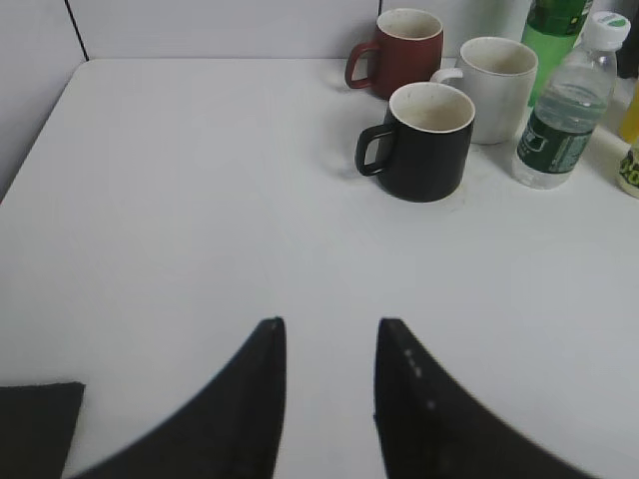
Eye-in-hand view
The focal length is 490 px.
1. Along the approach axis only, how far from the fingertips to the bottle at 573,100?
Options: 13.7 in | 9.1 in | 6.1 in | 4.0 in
13.7 in
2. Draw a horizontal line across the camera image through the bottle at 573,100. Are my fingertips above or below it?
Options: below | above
below
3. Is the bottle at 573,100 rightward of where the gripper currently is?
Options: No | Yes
Yes
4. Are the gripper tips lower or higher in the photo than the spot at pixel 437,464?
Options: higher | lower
higher
